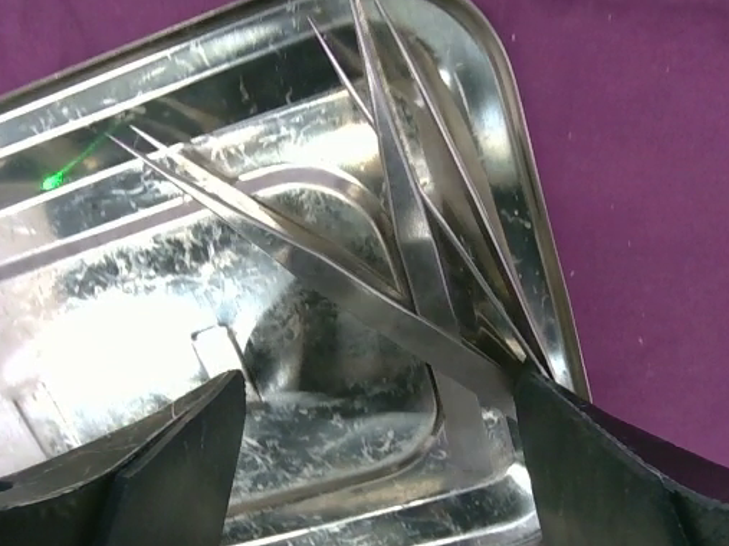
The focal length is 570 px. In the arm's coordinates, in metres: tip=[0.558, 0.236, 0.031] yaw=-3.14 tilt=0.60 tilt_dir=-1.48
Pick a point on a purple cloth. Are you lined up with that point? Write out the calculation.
Purple cloth: pixel (676, 82)
Spot straight below the gripper: (381, 375)
Offset right in the picture ≈ 0.068 m
Offset up in the picture ≈ 0.076 m
Picture right, in the arm's axes = (cos(yaw), sin(yaw)) = (cos(-3.14), sin(-3.14)) = (-1.000, -0.002)
Picture up, in the arm's axes = (-sin(yaw), cos(yaw)) = (0.002, -1.000)
Move = offset right · picture right + offset up · picture up = 0.068 · (-1.000, -0.002) + 0.076 · (0.002, -1.000) = (-0.068, -0.076) m
Goal = tip + move = (0.558, 0.236) + (-0.068, -0.076) = (0.490, 0.160) m
Length of the move = √((-0.068)² + (-0.076)²) = 0.102 m
Lined up (within 0.02 m)? 0.102 ≥ 0.02, so no
